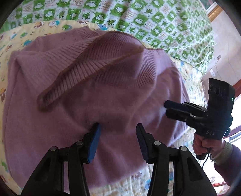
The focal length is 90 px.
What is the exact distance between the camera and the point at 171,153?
0.06m

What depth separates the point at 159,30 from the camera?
258 millimetres

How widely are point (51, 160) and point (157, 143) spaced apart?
0.301ft

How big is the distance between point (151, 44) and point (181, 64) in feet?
0.81

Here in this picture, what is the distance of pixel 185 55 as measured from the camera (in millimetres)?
379

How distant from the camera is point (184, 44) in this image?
316 millimetres

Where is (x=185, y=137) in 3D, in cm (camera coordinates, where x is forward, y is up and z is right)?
(24.7, -12.8, 23.3)

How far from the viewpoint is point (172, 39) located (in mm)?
299

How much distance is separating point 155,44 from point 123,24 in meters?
0.17

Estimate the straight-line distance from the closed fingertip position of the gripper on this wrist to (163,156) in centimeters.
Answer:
8.3

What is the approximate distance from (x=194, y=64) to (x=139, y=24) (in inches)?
19.14

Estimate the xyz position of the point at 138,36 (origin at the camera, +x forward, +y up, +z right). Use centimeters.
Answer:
(28.6, 24.4, 7.4)

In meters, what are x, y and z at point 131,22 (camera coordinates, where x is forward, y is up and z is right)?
(0.228, 0.260, 0.043)

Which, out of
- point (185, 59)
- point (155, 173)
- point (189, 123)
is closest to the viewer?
point (155, 173)

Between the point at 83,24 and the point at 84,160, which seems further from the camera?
the point at 83,24

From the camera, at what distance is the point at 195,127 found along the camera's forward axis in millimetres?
130

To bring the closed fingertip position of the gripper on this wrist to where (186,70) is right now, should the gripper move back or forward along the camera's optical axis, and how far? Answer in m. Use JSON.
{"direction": "forward", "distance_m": 0.298}

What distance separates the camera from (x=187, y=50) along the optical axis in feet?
1.13

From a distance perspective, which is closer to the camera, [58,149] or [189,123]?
[58,149]

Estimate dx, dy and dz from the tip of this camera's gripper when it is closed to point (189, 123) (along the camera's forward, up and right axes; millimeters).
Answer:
(9, -11, 138)

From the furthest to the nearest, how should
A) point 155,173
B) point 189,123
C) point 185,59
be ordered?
1. point 185,59
2. point 189,123
3. point 155,173

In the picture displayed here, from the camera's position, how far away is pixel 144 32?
0.886 ft

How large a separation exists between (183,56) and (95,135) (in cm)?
56.8

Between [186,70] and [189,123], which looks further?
[186,70]

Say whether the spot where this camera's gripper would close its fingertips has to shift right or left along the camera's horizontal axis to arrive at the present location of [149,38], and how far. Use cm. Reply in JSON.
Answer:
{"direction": "right", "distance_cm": 12.1}

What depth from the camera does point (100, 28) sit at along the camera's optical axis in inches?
8.34

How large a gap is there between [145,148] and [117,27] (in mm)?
334
